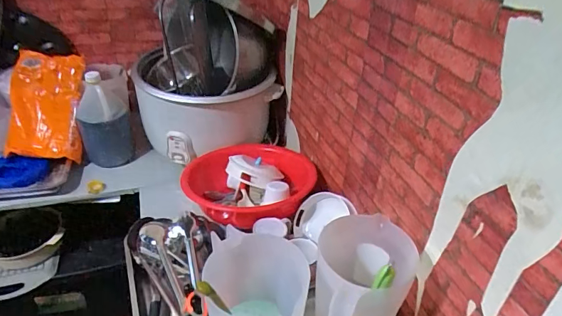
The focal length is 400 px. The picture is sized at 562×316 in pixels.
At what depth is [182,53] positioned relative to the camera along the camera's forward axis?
1.188m

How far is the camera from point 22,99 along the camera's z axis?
1128 mm

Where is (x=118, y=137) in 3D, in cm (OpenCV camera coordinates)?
(-47.0, -5.9, 117.1)

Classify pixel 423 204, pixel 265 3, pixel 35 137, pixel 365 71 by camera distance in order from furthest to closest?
pixel 265 3, pixel 35 137, pixel 365 71, pixel 423 204

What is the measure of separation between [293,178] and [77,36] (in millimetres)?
758

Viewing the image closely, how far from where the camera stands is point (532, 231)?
51.4cm

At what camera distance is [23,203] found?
1.118 meters

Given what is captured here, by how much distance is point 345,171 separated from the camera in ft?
3.250

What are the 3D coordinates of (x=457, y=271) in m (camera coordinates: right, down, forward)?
(0.287, 0.184, 0.657)

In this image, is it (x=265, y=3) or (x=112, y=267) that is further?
(x=265, y=3)

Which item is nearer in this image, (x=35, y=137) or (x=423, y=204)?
(x=423, y=204)

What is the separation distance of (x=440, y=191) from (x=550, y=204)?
190 mm

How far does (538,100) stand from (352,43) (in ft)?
1.681

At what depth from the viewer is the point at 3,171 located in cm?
115.0

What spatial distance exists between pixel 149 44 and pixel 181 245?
2.092 ft

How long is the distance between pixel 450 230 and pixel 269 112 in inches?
31.05

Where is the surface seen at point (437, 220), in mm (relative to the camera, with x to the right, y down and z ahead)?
(264, 106, 681)

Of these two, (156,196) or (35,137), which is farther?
(156,196)

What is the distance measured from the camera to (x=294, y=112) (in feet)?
4.227

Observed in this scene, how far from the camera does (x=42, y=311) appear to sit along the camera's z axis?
4.488 feet

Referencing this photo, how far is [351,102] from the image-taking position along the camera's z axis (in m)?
0.939

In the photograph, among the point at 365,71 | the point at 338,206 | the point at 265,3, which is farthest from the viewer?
the point at 265,3

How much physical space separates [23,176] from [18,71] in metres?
0.292
